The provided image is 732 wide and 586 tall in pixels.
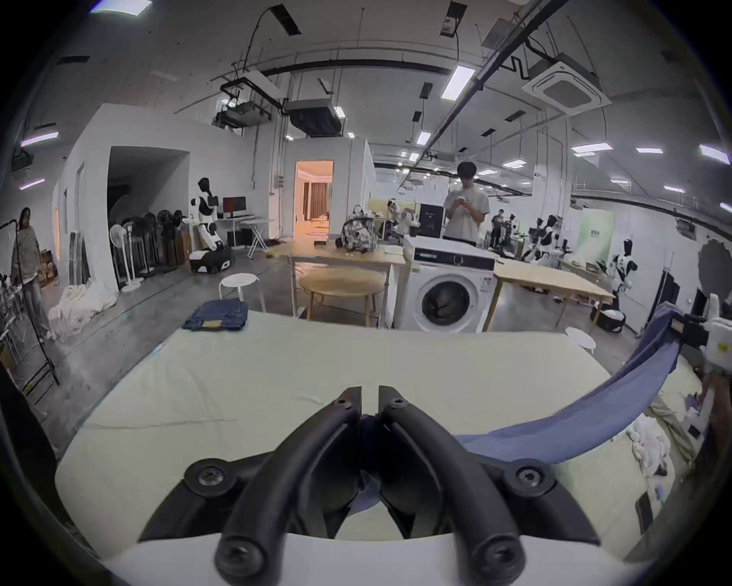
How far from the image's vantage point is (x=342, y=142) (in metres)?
5.170

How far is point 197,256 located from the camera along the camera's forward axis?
9.025ft

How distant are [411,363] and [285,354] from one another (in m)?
0.431

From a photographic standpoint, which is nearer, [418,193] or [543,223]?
[543,223]

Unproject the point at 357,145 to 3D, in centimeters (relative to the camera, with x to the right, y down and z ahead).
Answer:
(-25.0, -416.6, 522.4)

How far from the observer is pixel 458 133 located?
6.606 m

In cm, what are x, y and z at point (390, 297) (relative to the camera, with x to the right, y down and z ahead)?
(20.5, 3.0, 184.8)

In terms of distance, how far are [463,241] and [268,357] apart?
6.811 ft

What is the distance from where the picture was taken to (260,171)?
4810 millimetres

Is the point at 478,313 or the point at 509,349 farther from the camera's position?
the point at 478,313

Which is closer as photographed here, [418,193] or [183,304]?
[183,304]

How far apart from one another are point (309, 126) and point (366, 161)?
2.239m

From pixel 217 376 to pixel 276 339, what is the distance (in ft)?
0.888

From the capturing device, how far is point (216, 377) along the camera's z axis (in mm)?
519

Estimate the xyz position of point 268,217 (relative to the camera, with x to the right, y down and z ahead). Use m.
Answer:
(-2.649, -2.065, 5.309)

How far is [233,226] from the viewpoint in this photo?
4.326 meters

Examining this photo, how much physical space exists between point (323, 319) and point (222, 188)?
4658 millimetres

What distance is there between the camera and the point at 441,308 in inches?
58.32

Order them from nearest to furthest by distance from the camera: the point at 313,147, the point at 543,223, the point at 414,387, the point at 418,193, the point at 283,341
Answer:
the point at 414,387 → the point at 283,341 → the point at 543,223 → the point at 313,147 → the point at 418,193

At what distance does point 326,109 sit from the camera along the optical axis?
12.037 ft

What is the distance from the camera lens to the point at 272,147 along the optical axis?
4.613 m

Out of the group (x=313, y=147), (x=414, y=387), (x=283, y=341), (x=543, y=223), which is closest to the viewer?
(x=414, y=387)

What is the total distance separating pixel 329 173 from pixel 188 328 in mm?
6446
